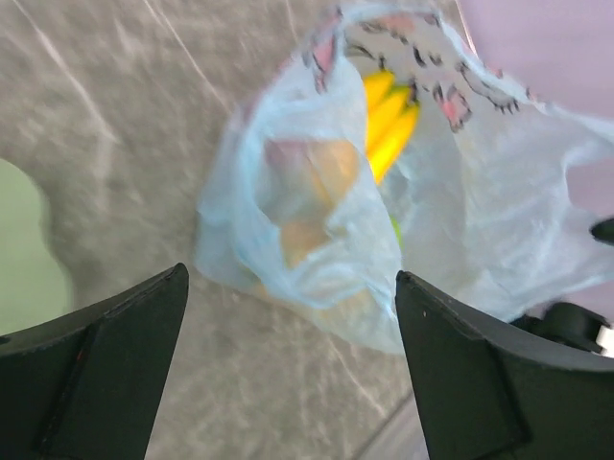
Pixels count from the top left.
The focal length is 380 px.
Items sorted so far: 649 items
Q1. Depth to the point at 284,134, please. Give it in millimeters.
A1. approximately 264 mm

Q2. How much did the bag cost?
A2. Can't tell from the photo.

Q3. distance camera the point at 129,306
Give it in millimeters.
A3. approximately 102 mm

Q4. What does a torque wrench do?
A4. It tightens a nut or bolt to a chosen torque.

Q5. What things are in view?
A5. There is a thin translucent plastic bag with yellow and other items inside, a pale green object at the left edge, a grey streaked surface and two dark gripper fingers.

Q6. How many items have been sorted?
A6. So far, 649 items have been sorted.

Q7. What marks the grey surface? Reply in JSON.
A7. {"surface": "grey", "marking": "pale streaks"}

Q8. Depth to the point at 44,376, please. Give it in millimeters.
A8. approximately 69 mm

Q9. am i right that the point at 287,339 is further from camera than the bag at pixel 317,241
True or false?
A9. true

